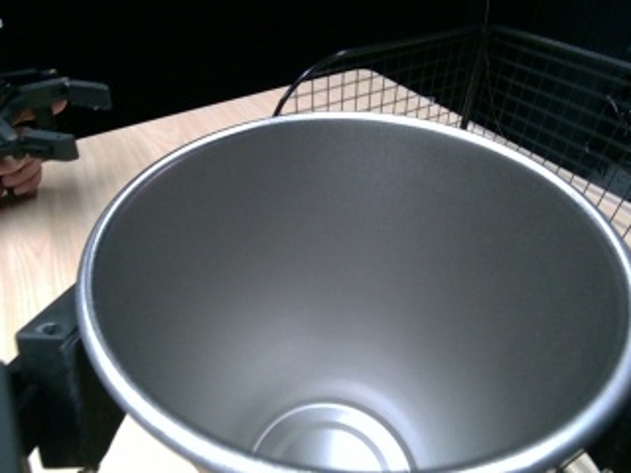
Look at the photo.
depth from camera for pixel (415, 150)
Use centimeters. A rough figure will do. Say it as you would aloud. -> Nine centimetres.
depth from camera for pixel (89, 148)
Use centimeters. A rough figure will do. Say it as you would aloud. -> Fifty-three centimetres.
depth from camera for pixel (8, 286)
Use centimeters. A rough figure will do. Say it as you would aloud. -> Thirty-six centimetres.
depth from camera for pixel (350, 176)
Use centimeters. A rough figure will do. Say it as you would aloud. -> Ten centimetres.
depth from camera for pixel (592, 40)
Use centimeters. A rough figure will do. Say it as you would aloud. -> One hundred thirty-seven centimetres.
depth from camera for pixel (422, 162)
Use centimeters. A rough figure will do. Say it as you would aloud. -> Nine centimetres.
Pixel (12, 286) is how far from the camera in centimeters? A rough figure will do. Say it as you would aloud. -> Thirty-six centimetres.
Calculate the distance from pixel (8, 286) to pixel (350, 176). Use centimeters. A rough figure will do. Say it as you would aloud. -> Thirty-eight centimetres.
